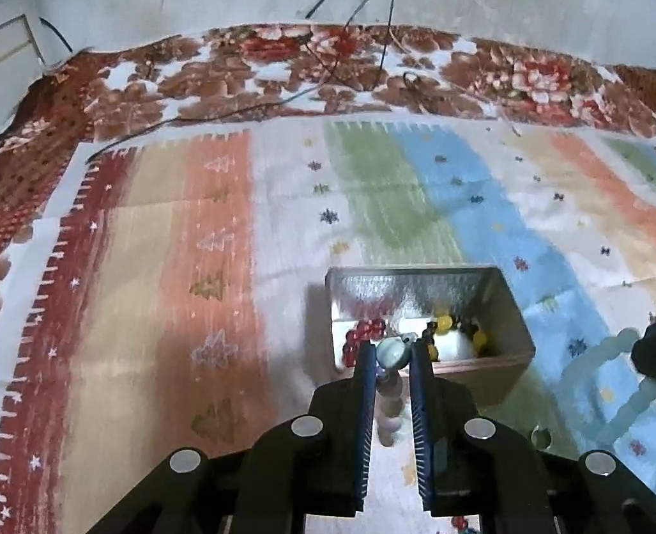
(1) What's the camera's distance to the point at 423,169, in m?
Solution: about 0.532 m
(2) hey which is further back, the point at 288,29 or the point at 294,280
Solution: the point at 288,29
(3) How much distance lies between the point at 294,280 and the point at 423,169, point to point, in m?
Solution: about 0.271 m
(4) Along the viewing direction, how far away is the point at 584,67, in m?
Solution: about 0.816 m
